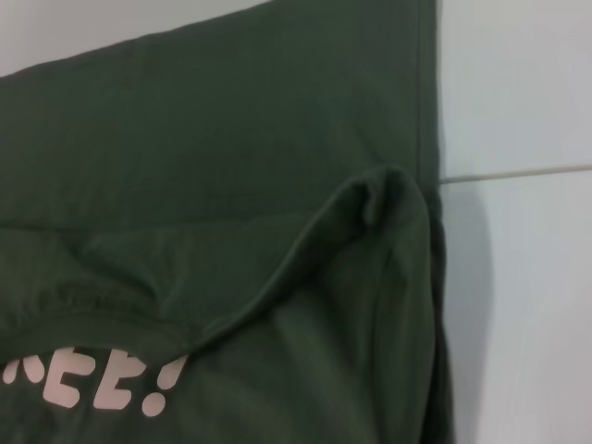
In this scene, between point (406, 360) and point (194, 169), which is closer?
point (406, 360)

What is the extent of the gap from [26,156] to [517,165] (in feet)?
1.341

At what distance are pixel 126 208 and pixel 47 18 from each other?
0.349 meters

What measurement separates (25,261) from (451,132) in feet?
1.049

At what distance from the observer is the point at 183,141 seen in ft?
1.440

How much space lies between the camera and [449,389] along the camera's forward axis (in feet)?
0.883

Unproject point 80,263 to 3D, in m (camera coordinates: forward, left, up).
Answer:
(0.401, 0.158, -0.028)

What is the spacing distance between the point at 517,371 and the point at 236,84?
0.306m

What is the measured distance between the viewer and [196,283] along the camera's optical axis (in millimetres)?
352

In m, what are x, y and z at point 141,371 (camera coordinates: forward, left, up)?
(0.332, 0.094, -0.087)

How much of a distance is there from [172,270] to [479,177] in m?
0.200

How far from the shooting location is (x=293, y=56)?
44.9 cm

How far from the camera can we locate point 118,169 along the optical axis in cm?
44.6

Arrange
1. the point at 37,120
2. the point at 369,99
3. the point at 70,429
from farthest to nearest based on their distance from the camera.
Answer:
the point at 37,120 → the point at 369,99 → the point at 70,429

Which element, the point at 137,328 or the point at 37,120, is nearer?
the point at 137,328

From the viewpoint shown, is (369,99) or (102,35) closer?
(369,99)

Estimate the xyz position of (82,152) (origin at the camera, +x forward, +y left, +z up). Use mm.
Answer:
(475, 184, 60)

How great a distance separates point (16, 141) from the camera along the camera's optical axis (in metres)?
0.520

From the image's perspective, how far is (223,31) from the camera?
19.82 inches

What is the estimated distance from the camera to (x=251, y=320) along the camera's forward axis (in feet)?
1.061

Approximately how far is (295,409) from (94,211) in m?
0.234

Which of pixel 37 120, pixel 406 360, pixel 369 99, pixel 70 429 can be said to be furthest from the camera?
pixel 37 120

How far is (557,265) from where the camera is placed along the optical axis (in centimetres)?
28.3
